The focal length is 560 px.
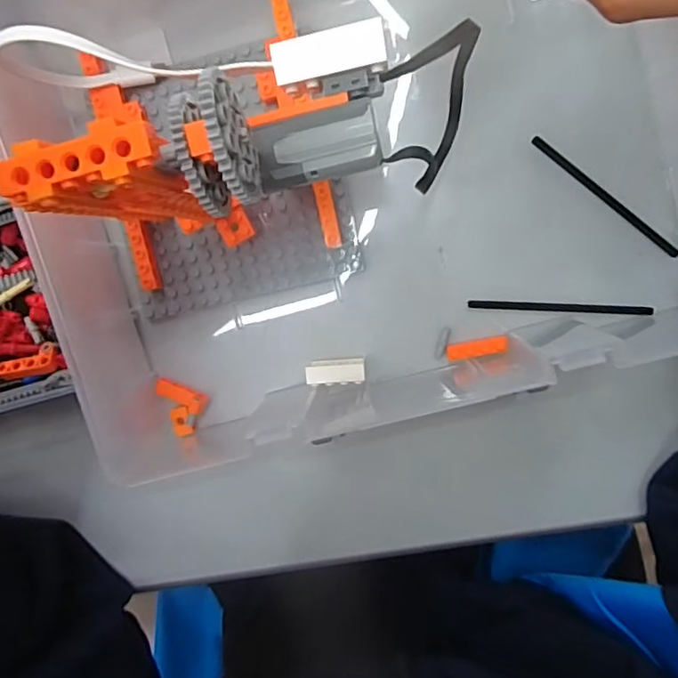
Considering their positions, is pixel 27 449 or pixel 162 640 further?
pixel 162 640

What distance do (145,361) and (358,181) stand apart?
154 mm

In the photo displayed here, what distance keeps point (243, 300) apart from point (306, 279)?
37mm

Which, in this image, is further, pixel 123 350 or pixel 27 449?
pixel 27 449

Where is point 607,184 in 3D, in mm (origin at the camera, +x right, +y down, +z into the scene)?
(140, -81, 293)

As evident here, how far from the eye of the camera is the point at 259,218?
301 millimetres

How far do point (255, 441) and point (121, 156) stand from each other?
0.139 meters

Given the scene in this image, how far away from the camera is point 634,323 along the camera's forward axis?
30.2 cm

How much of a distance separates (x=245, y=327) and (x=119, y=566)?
16.6 centimetres

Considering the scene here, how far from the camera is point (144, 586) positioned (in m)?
0.339

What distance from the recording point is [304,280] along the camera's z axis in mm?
303

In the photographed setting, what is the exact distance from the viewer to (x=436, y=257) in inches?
12.02

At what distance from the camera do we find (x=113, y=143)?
15.5cm

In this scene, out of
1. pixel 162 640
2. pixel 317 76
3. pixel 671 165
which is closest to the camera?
pixel 317 76

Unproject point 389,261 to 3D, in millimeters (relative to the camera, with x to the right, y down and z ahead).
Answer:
(28, -43, 306)

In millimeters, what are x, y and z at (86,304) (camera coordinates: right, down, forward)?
(-123, -17, 274)

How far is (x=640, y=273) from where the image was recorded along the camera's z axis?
0.297 meters

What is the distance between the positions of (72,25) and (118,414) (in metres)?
0.206

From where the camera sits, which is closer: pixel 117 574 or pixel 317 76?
pixel 317 76

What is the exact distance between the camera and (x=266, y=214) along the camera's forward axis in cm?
30.1

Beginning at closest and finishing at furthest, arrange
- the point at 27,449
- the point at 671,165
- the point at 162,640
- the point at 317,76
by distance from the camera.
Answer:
1. the point at 317,76
2. the point at 671,165
3. the point at 27,449
4. the point at 162,640

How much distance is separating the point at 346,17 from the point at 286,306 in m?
0.163

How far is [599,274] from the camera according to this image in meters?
0.302
